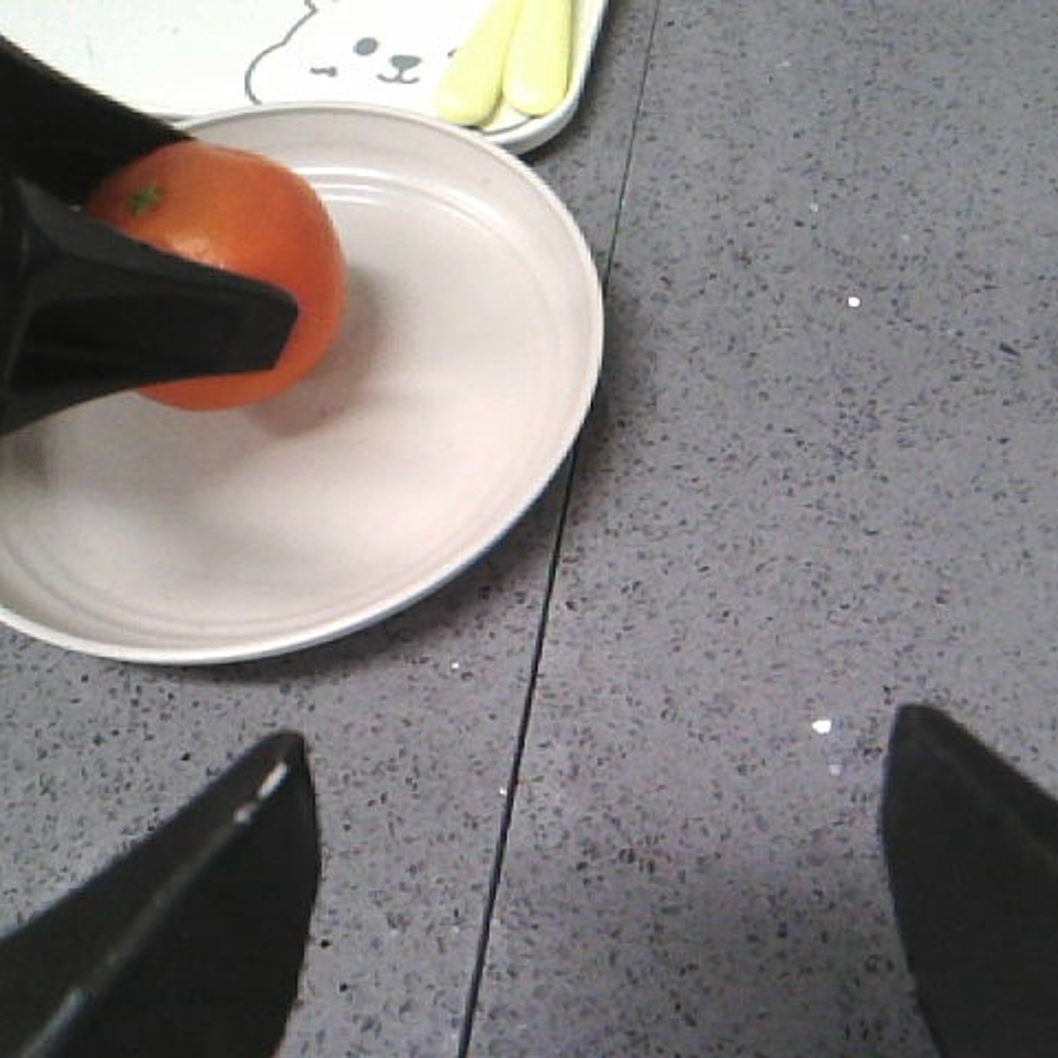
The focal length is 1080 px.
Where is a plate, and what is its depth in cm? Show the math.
Pixel: (402, 508)
Edges: (74, 649), (506, 157)
Size in pixels = sqrt((506 - 74)**2 + (649 - 157)**2) = 655 px
Physical size ~ 18.9 cm
Distance = focal length * physical size / size in pixels = 1080 * 18.9 / 655 = 31.2 cm
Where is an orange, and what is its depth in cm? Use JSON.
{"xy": [247, 252], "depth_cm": 27.8}
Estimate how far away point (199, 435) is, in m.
0.321
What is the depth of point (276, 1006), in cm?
10.1
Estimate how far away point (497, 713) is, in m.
0.267
